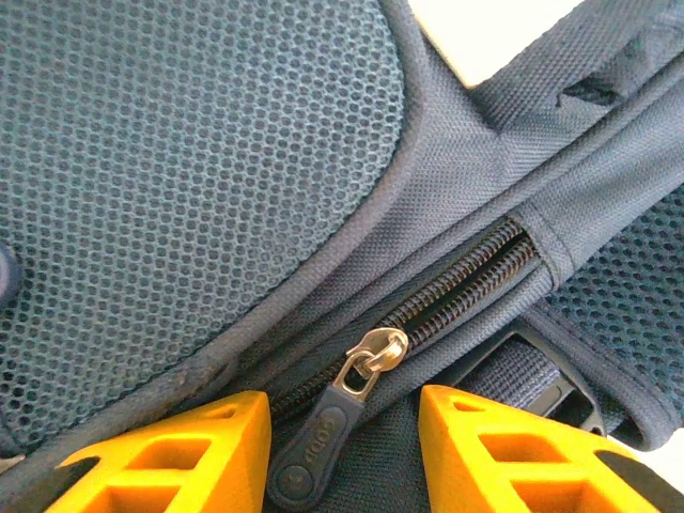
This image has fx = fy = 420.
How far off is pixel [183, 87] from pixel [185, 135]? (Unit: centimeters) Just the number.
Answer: 0.8
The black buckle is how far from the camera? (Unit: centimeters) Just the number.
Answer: 9.1
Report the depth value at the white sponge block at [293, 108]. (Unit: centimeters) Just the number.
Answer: Not in this picture.
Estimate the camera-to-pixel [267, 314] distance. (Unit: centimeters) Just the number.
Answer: 7.3
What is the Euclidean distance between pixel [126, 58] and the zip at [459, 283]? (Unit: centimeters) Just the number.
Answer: 7.6
